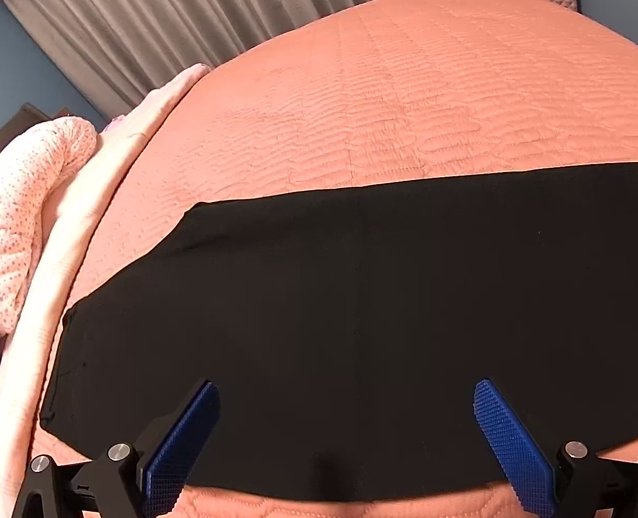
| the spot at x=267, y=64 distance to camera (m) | 0.625 |
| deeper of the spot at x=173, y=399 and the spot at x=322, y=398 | spot at x=173, y=399 |
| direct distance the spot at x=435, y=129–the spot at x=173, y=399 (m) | 0.293 |
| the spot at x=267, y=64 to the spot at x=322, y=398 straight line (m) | 0.702 |
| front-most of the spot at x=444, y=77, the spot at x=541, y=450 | spot at x=541, y=450 |
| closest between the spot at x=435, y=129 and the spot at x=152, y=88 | spot at x=435, y=129 |
